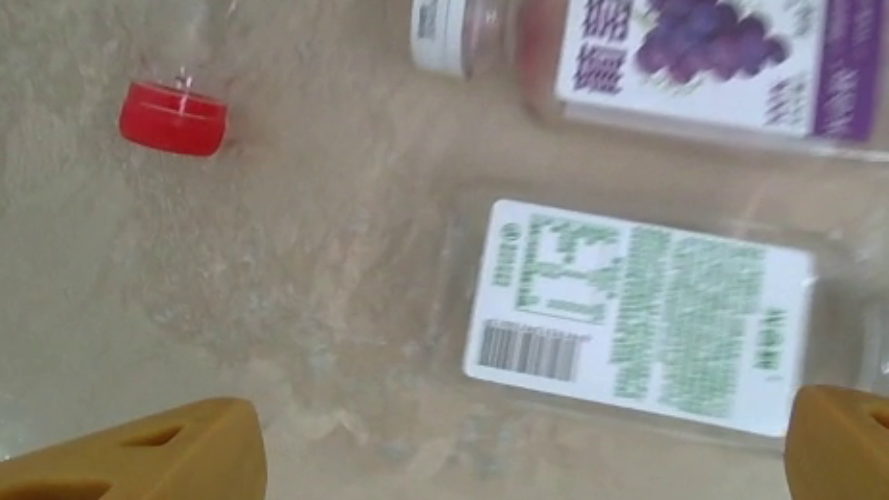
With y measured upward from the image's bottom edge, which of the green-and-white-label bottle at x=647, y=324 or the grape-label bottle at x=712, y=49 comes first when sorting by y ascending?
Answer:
the green-and-white-label bottle
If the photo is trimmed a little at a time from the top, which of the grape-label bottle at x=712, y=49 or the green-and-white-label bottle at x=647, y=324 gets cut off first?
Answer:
the grape-label bottle
